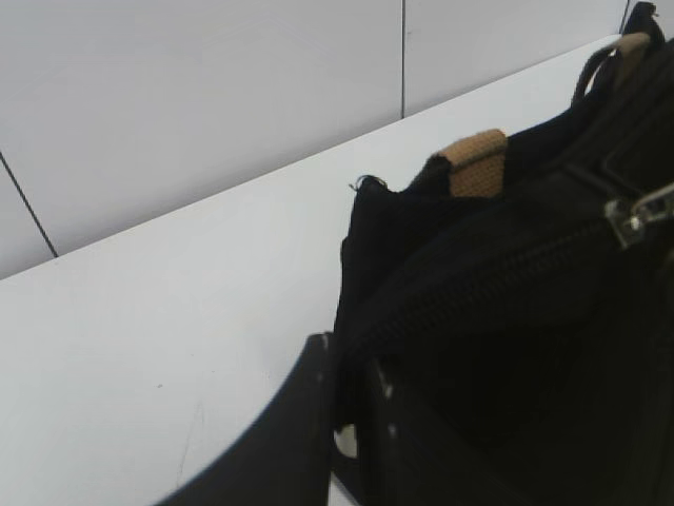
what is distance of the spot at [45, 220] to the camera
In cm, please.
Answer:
~52.1cm.
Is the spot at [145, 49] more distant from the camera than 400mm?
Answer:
Yes.
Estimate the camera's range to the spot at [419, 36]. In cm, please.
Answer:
~64.0cm.
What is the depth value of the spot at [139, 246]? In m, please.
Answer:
~0.532m.
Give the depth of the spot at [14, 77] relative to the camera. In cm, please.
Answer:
~44.2cm.
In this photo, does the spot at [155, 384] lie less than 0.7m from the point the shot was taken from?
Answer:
Yes.
